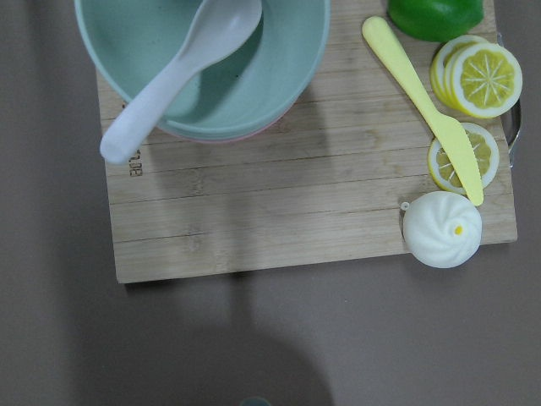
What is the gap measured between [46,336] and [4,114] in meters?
0.185

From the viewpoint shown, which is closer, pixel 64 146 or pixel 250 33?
pixel 250 33

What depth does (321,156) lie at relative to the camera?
0.322 m

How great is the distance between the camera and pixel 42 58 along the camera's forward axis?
321mm

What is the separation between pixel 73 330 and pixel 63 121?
0.172 meters

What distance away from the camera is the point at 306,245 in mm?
322

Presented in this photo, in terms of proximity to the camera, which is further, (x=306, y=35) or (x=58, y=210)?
(x=58, y=210)

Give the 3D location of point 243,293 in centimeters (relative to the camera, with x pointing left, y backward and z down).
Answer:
(2.4, -32.5, 7.7)

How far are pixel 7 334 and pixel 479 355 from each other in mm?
394

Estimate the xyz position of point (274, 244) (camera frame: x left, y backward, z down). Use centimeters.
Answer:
(-0.2, -32.1, 3.5)

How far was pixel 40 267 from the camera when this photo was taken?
1.048 feet

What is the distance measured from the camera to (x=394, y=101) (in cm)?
32.5

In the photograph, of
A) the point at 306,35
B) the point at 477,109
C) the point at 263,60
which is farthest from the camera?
the point at 477,109

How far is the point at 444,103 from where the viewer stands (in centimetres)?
32.5

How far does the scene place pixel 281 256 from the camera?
0.321 meters

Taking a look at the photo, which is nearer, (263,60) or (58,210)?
(263,60)

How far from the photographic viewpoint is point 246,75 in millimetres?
267

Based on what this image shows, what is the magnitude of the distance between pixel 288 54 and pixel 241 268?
0.550 ft

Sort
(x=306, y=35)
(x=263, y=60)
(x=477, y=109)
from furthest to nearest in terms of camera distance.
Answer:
(x=477, y=109) > (x=263, y=60) > (x=306, y=35)

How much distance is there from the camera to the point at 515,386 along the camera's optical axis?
331mm

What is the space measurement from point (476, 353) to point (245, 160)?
10.01 inches

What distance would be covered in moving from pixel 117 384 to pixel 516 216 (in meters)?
0.362

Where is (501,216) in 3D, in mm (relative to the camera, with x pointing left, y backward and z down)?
(-192, -326, 13)
